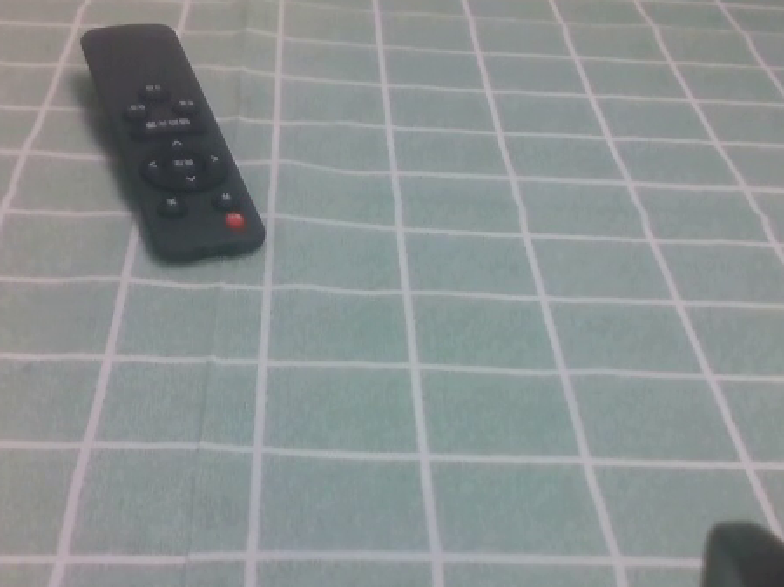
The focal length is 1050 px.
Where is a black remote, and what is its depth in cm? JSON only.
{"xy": [171, 140], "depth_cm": 41.8}
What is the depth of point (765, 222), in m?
0.441
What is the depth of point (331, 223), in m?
0.413
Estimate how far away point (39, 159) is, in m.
0.431
